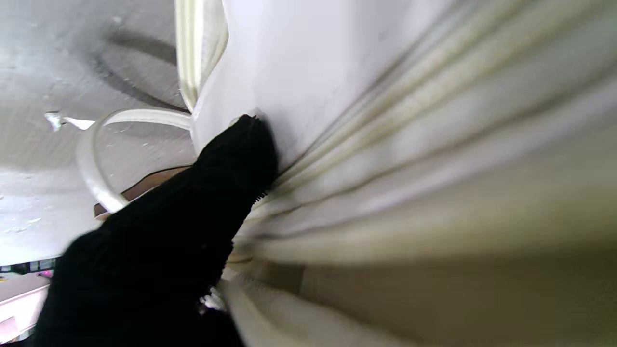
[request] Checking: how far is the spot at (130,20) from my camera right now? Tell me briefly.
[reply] Around 104 millimeters.
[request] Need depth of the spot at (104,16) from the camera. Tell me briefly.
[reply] Maybe 100 millimeters.
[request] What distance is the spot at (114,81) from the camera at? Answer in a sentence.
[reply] The spot at (114,81) sits about 136 millimeters away.
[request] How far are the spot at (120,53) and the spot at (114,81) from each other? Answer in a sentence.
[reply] They're about 24 millimeters apart.
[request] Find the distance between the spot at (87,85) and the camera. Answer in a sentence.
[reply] Its depth is about 134 millimeters.
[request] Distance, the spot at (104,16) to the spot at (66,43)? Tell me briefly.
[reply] Looks like 24 millimeters.
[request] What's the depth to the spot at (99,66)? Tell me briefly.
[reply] 124 millimeters or so.
